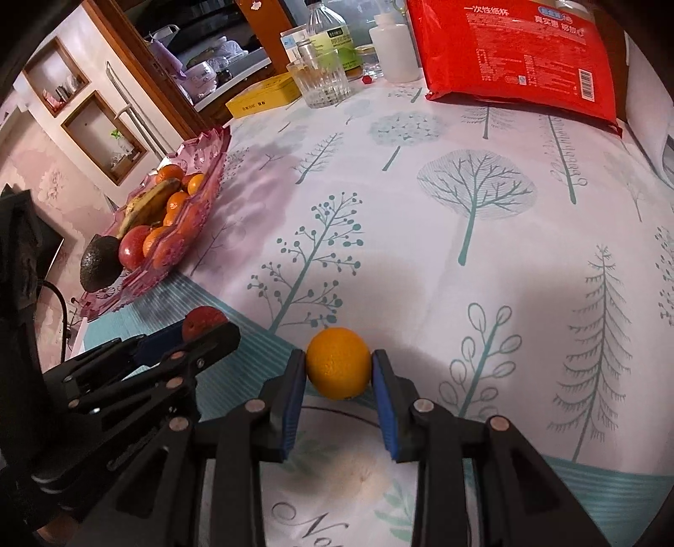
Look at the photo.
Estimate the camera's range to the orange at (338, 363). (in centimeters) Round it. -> 11 centimeters from the camera.
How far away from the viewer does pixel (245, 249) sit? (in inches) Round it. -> 9 inches from the camera.
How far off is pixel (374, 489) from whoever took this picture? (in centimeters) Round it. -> Somewhere near 10 centimeters.
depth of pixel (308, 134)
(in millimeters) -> Approximately 289 millimeters.
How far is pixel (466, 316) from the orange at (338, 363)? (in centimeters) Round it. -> 8 centimeters or so.
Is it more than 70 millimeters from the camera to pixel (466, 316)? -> Yes.
